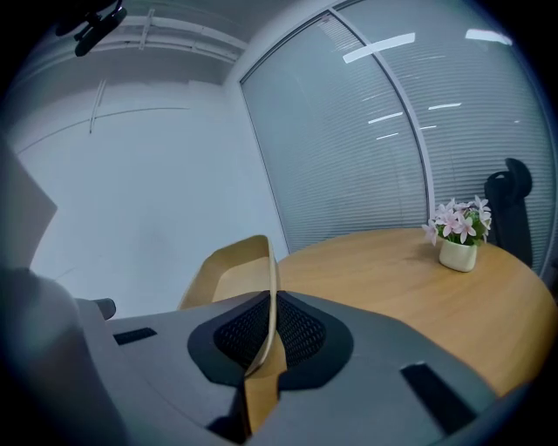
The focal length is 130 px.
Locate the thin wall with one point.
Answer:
(273, 283)

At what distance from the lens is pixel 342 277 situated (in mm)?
377

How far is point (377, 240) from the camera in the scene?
504 millimetres

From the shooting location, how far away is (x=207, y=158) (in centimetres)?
91.5

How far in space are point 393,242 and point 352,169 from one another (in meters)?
0.441

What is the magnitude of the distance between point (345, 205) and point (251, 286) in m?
0.754

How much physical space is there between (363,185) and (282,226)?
691 mm

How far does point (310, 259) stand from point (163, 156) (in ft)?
3.795

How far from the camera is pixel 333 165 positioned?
0.710m

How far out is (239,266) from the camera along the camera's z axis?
0.593 ft

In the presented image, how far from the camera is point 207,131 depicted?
35.69 inches

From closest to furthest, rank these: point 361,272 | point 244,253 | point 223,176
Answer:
point 244,253
point 361,272
point 223,176

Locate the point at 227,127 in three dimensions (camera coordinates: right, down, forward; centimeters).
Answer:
(-49.1, -90.7, 102.7)

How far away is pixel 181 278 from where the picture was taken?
2.471 feet

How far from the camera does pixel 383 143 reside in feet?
1.655

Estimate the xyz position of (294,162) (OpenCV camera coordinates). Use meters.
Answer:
(0.103, -0.430, 0.866)

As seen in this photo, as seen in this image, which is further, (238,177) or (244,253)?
(238,177)

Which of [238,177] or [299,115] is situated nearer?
[299,115]
